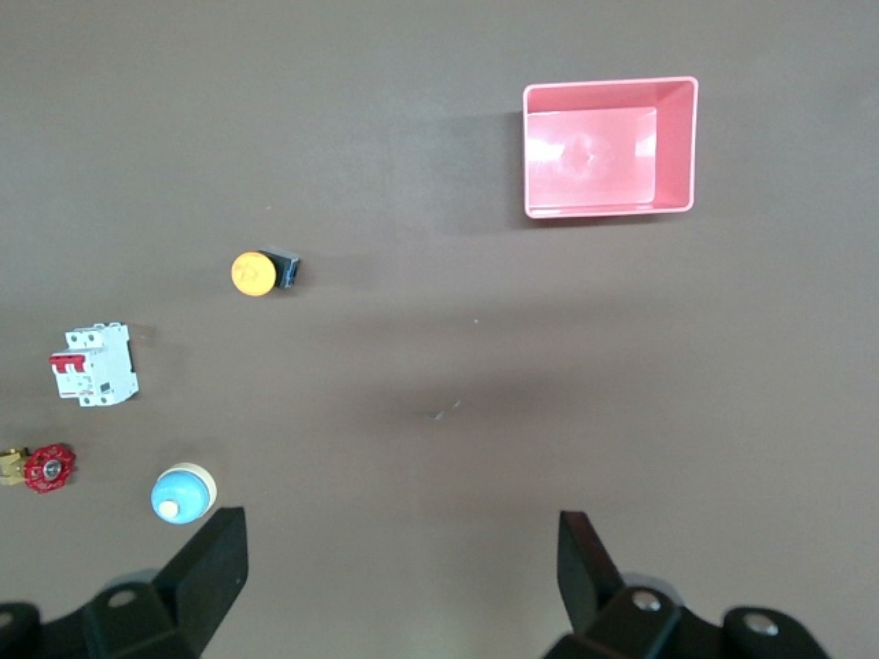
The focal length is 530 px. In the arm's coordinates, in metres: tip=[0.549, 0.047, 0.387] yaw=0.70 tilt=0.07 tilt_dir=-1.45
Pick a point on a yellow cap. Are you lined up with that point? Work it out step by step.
Yellow cap: at (254, 273)
Spot straight below the gripper: (442, 324)
Offset right in the picture: about -0.162 m
Offset up in the picture: about 0.059 m
Picture right, in the arm's axes = (cos(yaw), sin(yaw)) = (cos(0.70), sin(0.70)) = (0.765, 0.644)
Picture up, in the arm's axes = (-sin(yaw), cos(yaw)) = (-0.644, 0.765)
Move = offset right * picture right + offset up * picture up = -0.162 * (0.765, 0.644) + 0.059 * (-0.644, 0.765) = (-0.162, -0.059) m
Target = tip + move = (0.549, 0.047) + (-0.162, -0.059) = (0.387, -0.012) m
Length of the move = sqrt((-0.162)^2 + (-0.059)^2) = 0.172 m
Lined up (within 0.02 m)? 0.172 >= 0.02, so no
